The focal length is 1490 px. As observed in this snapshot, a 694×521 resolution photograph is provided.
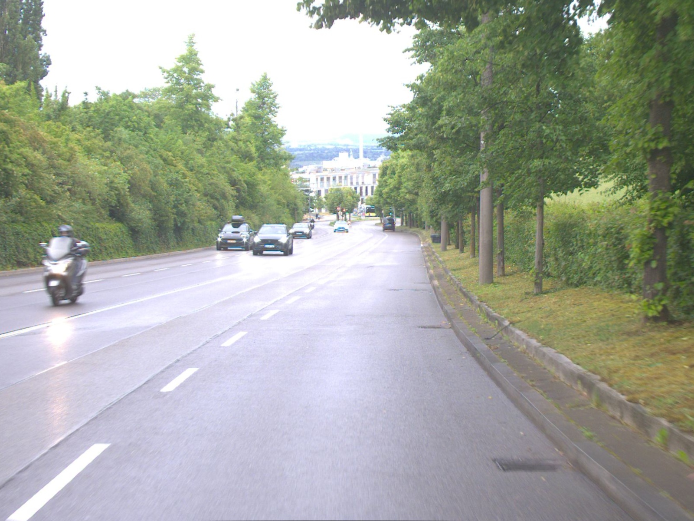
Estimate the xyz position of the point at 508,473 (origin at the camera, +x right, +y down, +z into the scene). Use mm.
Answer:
(1068, 1392, 9834)

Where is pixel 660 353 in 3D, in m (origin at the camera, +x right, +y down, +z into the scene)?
(2.90, 0.86, 13.83)

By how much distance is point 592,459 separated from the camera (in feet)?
31.4

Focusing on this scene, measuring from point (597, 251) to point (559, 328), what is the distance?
7053 millimetres

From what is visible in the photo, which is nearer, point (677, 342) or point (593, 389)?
point (593, 389)

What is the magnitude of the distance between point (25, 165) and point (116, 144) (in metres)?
23.8

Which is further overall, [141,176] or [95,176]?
[141,176]

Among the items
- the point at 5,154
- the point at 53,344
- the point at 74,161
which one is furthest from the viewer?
the point at 74,161

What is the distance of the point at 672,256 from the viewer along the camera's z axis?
51.7 feet

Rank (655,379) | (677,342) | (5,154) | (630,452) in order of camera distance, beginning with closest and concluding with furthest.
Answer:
(630,452) → (655,379) → (677,342) → (5,154)

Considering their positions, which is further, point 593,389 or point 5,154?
point 5,154

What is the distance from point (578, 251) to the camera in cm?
2626

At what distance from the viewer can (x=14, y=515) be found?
8.05m

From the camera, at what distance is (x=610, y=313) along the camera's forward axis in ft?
60.3

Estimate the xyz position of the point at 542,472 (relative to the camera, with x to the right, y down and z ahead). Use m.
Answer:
(1.29, 1.39, 9.85)

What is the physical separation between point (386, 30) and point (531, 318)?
5147mm

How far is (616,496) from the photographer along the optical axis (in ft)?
28.5

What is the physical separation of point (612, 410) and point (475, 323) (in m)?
11.3

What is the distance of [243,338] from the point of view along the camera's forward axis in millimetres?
21120

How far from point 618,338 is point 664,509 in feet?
26.2

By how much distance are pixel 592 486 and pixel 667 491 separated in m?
1.06

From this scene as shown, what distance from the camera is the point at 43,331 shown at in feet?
72.9

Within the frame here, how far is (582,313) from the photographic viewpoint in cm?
1907
